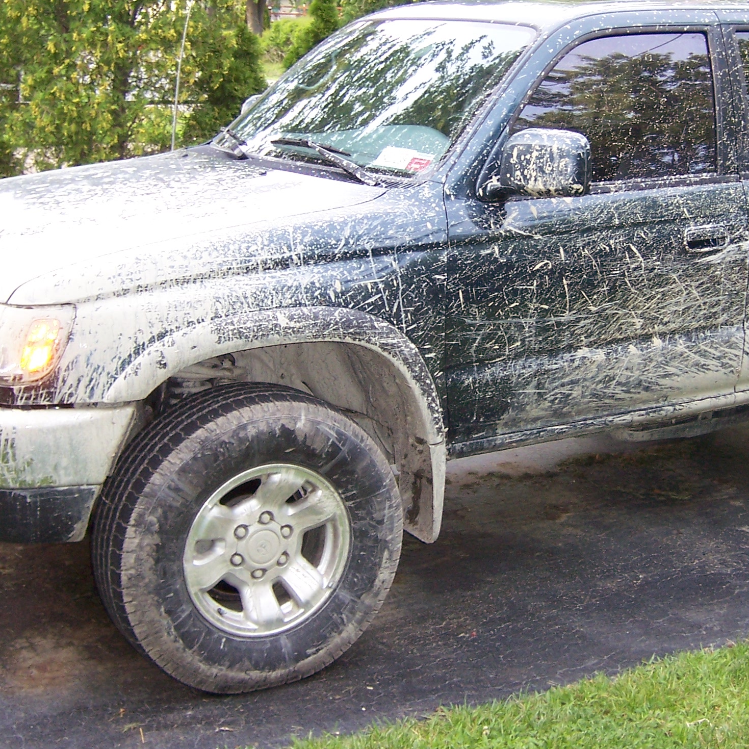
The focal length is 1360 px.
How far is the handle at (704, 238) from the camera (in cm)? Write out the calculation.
Edge pixels: (684, 240), (728, 235)
True size ~ 13.2 cm
Size in pixels = sqrt((728 - 684)**2 + (240 - 235)**2) = 44 px
Distance from the camera = focal length * true size / size in pixels = 1360 * 13.2 / 44 = 408.0 cm
